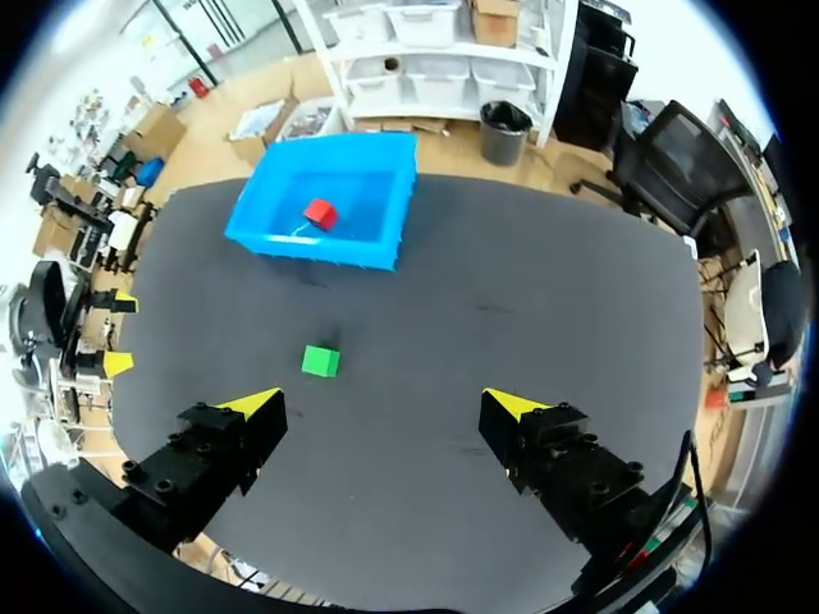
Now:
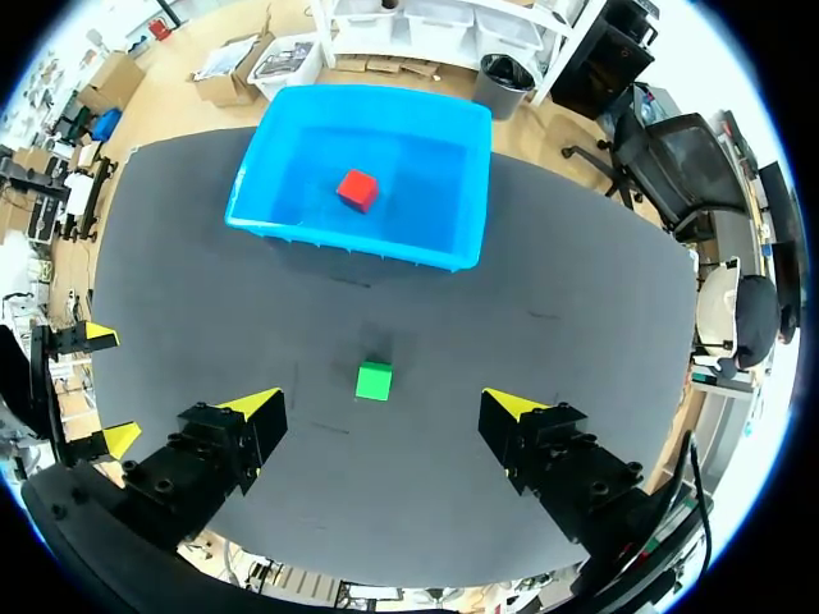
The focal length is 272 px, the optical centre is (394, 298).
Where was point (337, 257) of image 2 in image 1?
[305, 266]
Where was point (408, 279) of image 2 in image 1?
[356, 280]
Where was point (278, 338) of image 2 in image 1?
[257, 329]
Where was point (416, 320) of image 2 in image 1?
[361, 313]
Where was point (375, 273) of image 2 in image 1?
[331, 276]
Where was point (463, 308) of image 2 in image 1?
[402, 302]
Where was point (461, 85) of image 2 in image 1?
[468, 137]
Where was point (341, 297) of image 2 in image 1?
[304, 296]
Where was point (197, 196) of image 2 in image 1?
[217, 226]
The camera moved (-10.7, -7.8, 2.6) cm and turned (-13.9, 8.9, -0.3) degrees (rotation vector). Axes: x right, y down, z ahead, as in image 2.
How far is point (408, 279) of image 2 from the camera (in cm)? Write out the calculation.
Match in image 1: (356, 280)
Lens distortion: small
Corrected for the turn = (356, 280) rotated by (13.9, -8.9, 0.3) degrees = (309, 209)
Disparity in x = 309 − 408 = -99 px
Pixels from centre = 309 − 394 = -85 px
Depth = (focal length × move right − pixels from centre × move ahead) ÷ disparity = (272 × (-10.7) − (-85) × 2.6) ÷ (-99) = (-2910.4 − (-221)) ÷ (-99) = -2689.4 ÷ (-99) = 27.2 cm
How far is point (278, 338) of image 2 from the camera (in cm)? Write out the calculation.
Match in image 1: (257, 329)
Lens distortion: too large to triangulate
Depth ≈ 26.9 cm
